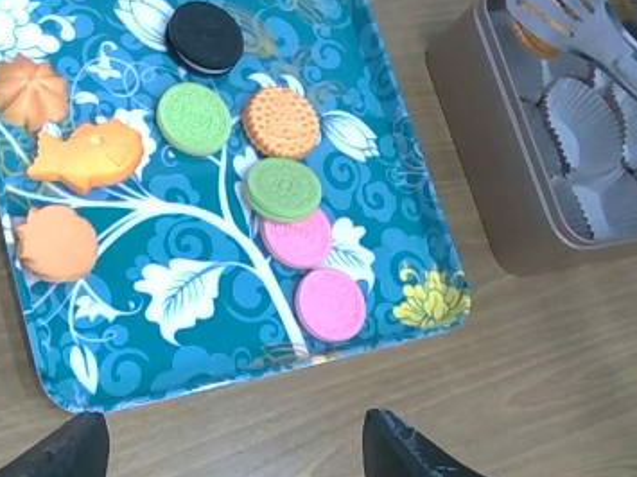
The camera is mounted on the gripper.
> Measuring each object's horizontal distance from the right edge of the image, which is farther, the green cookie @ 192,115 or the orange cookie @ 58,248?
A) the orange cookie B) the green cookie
A)
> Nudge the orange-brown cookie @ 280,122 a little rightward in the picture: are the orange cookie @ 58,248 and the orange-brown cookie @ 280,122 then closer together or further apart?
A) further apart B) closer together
A)
